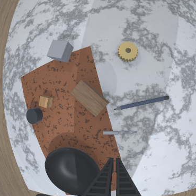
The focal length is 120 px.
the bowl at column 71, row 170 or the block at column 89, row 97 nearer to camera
The block is nearer the lens.

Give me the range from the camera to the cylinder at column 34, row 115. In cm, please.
It's about 29.5 centimeters away.

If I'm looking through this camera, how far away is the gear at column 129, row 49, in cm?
Close to 26.8 centimeters.

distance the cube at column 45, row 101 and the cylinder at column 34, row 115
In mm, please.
About 53 millimeters.

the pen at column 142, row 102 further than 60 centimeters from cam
No.

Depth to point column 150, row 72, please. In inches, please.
Depth: 10.9 inches.

